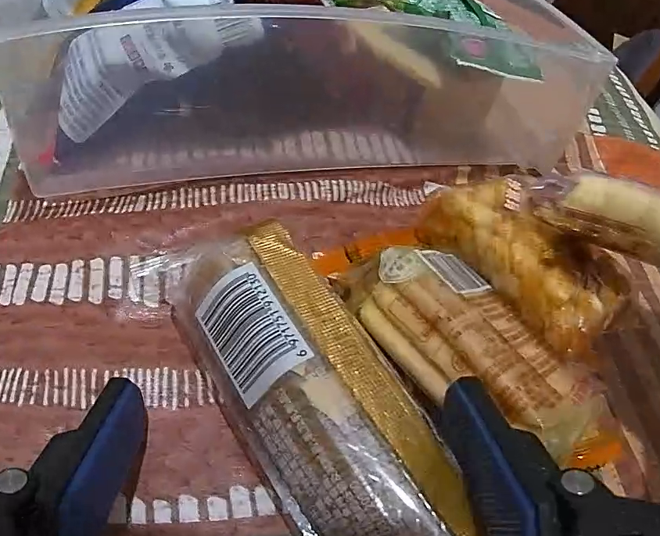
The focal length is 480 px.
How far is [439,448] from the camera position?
0.104m

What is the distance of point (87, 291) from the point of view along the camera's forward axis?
14.1 cm

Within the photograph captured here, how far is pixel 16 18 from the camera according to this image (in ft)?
0.418

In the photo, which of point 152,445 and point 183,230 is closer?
point 152,445

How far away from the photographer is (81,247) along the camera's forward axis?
0.150 metres

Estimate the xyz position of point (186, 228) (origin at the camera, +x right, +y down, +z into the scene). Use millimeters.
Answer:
(-50, -14, 163)

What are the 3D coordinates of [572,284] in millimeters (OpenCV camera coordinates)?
(73, 5, 131)

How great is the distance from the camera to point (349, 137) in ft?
0.609

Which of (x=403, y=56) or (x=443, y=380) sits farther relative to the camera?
(x=403, y=56)

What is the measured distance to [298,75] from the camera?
15.1 centimetres

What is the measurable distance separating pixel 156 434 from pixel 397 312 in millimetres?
74

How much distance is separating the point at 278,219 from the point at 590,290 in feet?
0.359

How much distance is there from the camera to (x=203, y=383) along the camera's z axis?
0.131m

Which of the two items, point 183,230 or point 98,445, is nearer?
point 98,445

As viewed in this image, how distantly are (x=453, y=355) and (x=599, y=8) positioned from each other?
2309mm

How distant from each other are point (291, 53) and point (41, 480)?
0.444 ft

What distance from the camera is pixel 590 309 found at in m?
0.127

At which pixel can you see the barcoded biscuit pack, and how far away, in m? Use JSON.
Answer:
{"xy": [319, 442], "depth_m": 0.103}
